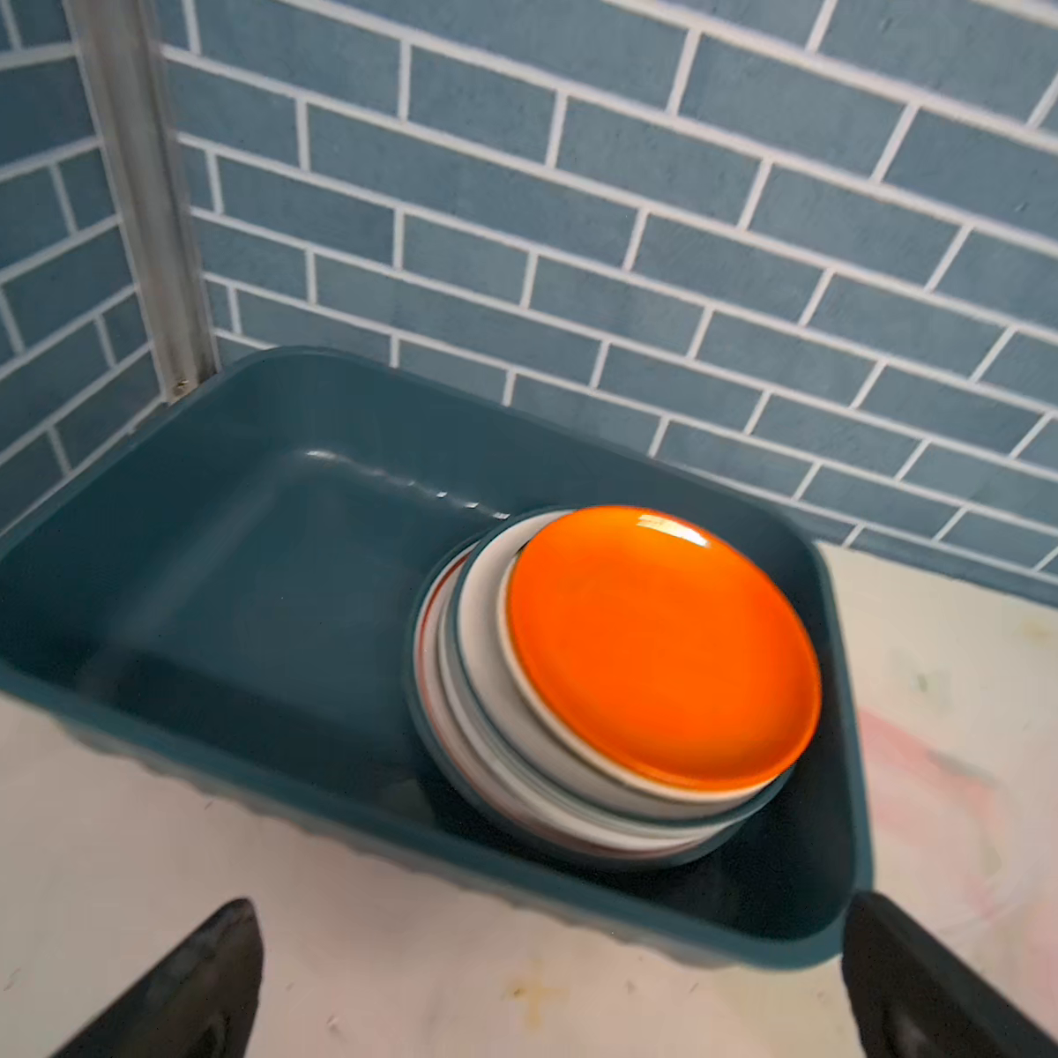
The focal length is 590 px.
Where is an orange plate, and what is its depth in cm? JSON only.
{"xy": [662, 644], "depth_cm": 29.3}
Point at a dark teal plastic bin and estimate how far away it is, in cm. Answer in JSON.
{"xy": [192, 607], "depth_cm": 30.8}
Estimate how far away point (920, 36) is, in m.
0.303
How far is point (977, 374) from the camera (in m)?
0.407
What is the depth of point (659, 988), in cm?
24.6
